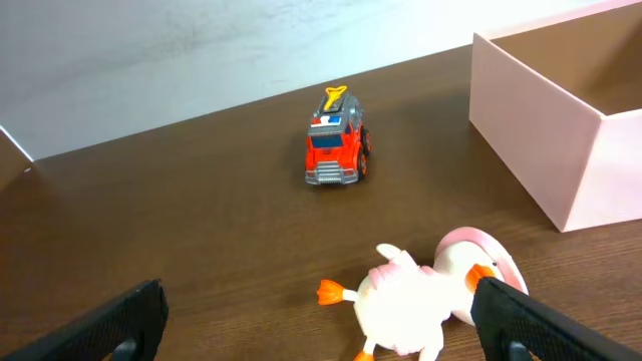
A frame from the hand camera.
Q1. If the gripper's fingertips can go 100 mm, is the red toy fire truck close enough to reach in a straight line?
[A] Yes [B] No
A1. [B]

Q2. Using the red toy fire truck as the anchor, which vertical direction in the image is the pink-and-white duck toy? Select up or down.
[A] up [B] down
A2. [B]

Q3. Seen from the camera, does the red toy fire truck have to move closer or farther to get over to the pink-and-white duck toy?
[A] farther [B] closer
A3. [B]

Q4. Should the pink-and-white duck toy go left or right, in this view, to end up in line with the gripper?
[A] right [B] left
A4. [B]

